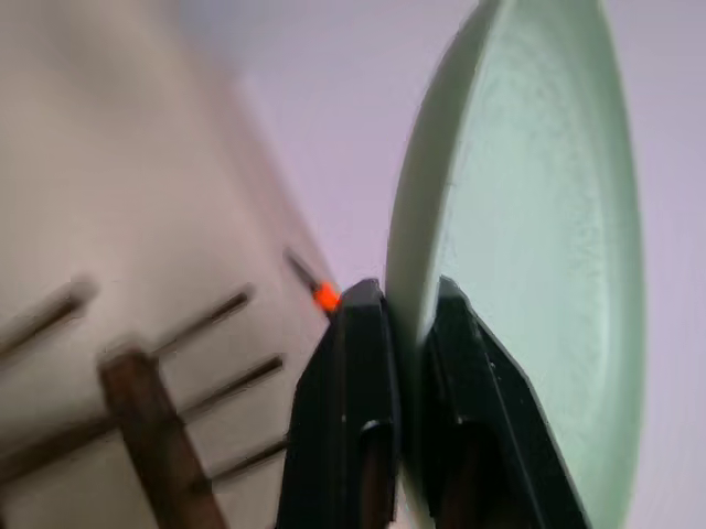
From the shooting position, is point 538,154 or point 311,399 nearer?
point 311,399

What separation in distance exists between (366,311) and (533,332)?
11.6 cm

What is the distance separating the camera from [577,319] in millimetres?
197

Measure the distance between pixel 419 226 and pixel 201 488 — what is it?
8.71 inches

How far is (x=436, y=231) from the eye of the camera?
7.2 cm

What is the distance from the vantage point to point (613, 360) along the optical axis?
0.210 metres

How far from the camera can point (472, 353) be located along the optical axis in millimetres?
67

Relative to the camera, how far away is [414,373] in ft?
0.229

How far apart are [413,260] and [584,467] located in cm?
15.8

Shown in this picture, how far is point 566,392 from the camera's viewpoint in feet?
0.620

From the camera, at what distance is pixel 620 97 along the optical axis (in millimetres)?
185

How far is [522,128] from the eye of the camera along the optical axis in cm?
14.9

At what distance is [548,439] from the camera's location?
0.062 meters

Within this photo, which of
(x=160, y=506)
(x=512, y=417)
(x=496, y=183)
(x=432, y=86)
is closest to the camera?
(x=512, y=417)

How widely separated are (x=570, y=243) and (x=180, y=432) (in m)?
0.218

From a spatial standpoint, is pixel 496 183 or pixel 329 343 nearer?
pixel 329 343

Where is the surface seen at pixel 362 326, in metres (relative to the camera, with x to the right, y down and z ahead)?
(0.002, 0.010, 0.072)

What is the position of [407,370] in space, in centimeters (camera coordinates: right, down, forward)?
(1.0, 1.7, 7.1)

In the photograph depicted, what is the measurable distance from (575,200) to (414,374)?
0.516 ft

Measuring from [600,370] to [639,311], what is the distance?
0.039m

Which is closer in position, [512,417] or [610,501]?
[512,417]

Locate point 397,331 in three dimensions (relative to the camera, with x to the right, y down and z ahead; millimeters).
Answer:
(8, 11, 74)

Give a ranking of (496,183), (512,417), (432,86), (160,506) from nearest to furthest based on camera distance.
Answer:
(512,417)
(432,86)
(496,183)
(160,506)
